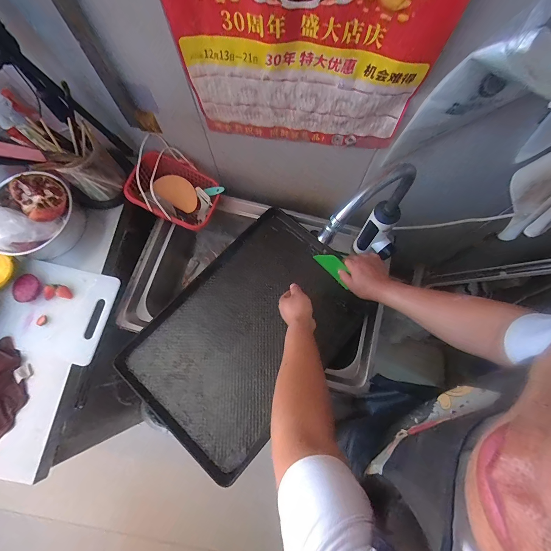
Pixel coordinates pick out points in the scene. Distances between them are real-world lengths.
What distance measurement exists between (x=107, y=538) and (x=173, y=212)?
55.45 inches

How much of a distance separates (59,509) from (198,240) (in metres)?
1.306

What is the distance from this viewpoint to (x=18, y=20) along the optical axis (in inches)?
19.00

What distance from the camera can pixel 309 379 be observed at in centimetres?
44.5

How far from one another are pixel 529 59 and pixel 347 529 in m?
0.527

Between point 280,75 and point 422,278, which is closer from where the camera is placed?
point 280,75

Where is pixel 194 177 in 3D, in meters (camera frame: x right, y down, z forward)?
(-0.226, -0.275, 0.799)

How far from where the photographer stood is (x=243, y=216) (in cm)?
89.0

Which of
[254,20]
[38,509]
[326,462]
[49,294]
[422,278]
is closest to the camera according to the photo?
[326,462]

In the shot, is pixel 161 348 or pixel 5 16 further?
pixel 161 348

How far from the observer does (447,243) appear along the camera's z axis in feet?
3.155

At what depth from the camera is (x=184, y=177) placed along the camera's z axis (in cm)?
80.6

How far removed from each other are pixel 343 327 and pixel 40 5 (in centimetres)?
84.1

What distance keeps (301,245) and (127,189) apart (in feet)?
1.577

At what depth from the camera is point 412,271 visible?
3.567ft

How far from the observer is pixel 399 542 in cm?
19.6

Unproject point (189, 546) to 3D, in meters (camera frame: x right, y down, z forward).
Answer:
(-0.365, 1.148, 1.212)

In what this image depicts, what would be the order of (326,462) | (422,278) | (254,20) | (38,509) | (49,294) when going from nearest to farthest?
(326,462) → (254,20) → (49,294) → (422,278) → (38,509)

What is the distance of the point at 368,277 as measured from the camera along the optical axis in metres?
0.623

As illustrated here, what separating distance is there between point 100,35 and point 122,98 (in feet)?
0.435

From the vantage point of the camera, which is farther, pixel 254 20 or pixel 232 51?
pixel 232 51

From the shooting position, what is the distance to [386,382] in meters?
0.631

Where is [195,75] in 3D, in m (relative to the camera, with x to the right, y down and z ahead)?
(-0.146, -0.364, 0.520)
